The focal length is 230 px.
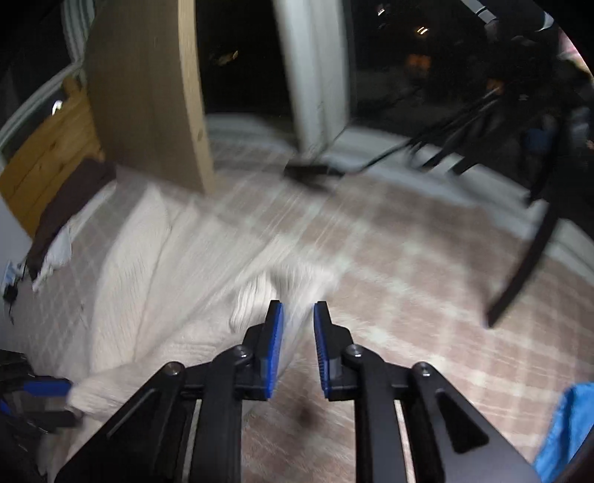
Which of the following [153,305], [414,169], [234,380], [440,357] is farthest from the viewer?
[414,169]

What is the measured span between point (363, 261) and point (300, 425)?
0.11 metres

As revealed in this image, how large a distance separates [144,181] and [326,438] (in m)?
0.39

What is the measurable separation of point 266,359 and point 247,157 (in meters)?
0.25

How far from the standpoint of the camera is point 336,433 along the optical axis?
89mm

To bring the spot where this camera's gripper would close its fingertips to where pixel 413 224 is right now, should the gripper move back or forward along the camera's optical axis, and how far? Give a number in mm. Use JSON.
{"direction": "forward", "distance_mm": 32}

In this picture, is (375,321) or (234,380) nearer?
(234,380)

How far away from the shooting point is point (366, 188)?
0.19 metres

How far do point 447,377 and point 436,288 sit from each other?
5.9cm

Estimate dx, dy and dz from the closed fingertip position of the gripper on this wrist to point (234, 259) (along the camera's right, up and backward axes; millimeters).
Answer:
(-48, 28, -37)

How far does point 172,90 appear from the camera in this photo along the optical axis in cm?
15.2

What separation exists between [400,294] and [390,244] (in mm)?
40

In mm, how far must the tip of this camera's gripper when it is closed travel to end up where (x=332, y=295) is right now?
25

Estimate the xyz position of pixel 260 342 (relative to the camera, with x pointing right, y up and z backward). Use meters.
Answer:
(-0.013, -0.035, -0.080)

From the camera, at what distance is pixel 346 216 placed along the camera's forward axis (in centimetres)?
17.7

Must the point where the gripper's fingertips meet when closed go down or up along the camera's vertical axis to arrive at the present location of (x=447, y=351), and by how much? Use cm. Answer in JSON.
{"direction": "down", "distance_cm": 2.5}

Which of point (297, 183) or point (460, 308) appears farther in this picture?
point (297, 183)

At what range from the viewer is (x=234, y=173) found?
0.794 ft

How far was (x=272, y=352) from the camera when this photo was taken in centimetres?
7.6

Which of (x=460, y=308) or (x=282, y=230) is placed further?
(x=282, y=230)

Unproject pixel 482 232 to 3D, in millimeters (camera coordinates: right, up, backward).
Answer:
(156, 13, -145)

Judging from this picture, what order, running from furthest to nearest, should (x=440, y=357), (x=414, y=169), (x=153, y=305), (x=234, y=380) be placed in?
(x=414, y=169), (x=153, y=305), (x=440, y=357), (x=234, y=380)

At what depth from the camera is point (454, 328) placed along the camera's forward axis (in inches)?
4.33

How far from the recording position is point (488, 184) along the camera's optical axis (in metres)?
0.17

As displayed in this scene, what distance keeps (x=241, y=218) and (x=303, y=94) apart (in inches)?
5.19

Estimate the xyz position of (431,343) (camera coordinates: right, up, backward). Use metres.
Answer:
(0.079, -0.056, -0.109)

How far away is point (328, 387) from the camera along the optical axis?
0.202ft
